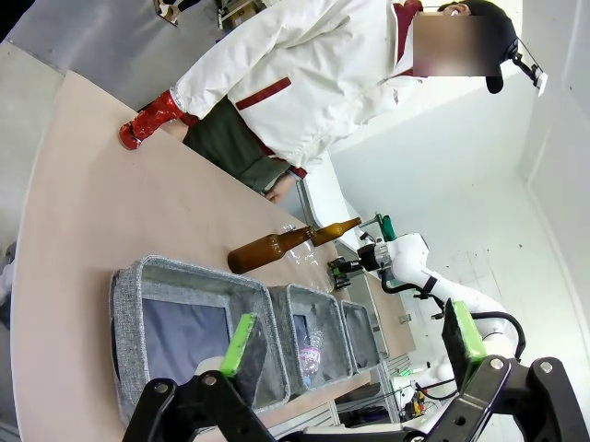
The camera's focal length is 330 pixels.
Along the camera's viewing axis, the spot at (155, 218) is 21.1 inches out.
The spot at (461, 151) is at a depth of 105.7 inches.
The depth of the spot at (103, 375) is 13.3 inches.
